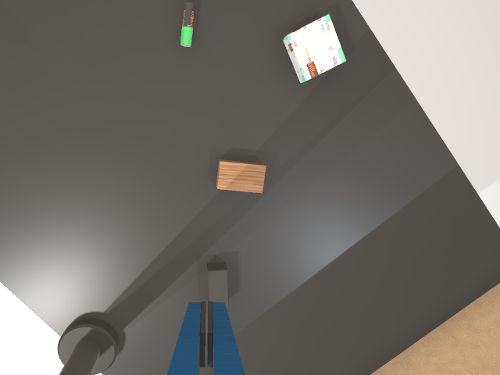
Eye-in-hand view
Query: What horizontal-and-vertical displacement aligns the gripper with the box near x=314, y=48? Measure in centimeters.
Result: Approximately 13.7 cm right and 16.9 cm up.
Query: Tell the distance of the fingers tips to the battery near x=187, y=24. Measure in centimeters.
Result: Something like 36.7 cm.
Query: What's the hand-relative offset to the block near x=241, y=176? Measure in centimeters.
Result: To get to the block near x=241, y=176: 4.5 cm right, 0.4 cm up and 29.3 cm forward.
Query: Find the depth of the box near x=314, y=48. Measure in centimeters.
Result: About 40.1 cm from the camera.
